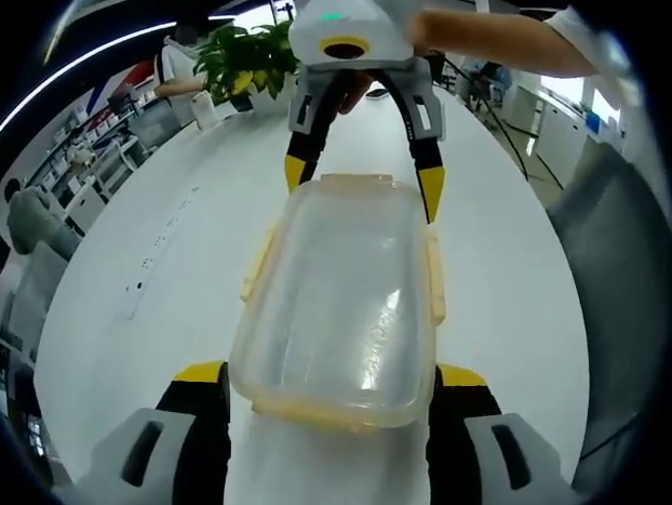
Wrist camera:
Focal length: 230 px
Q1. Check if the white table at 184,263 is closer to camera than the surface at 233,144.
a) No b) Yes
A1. b

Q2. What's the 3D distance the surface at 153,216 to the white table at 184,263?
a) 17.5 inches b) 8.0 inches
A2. b

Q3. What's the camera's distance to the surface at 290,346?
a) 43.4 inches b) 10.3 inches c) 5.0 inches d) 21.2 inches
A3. c

